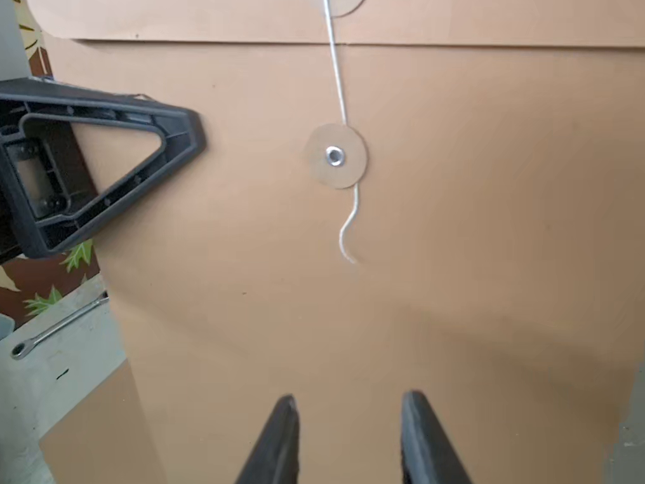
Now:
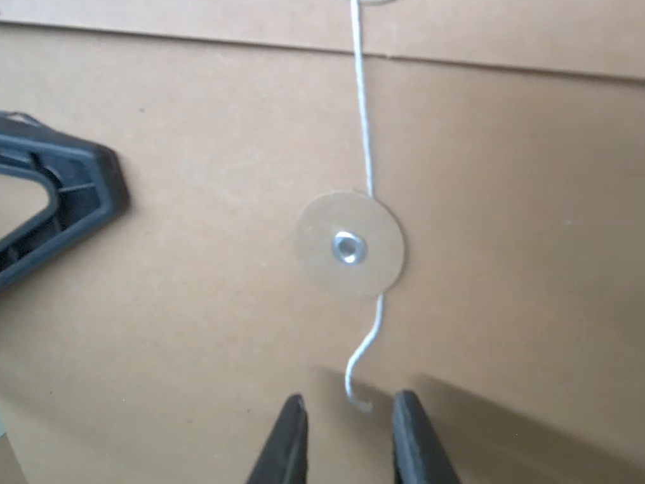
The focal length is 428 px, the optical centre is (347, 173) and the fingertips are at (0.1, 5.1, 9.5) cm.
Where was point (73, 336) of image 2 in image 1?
[169, 238]
